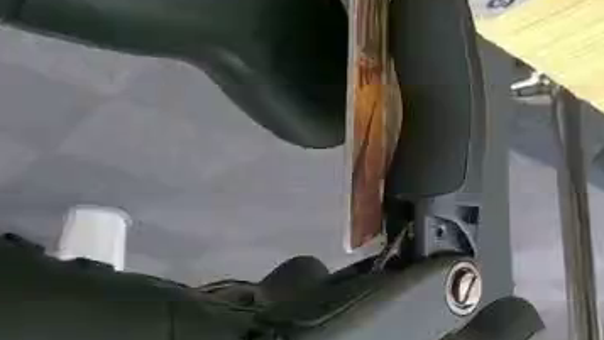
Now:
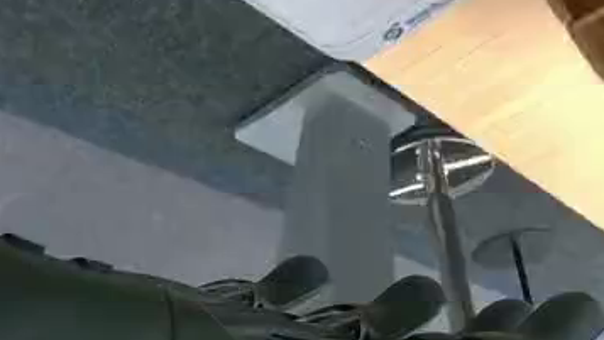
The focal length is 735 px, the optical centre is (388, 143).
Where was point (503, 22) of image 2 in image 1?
out of view
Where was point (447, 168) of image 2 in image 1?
hidden
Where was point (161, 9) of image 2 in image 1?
out of view
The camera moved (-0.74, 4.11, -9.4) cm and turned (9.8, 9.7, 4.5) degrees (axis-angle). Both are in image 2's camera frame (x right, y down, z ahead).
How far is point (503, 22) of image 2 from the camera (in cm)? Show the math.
Same point in image 1: out of view, so can't triangulate
Depth by eye ≈ 37.3 cm
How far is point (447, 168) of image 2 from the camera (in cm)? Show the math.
Same point in image 1: hidden, so can't triangulate
Depth by eye ≈ 193.1 cm
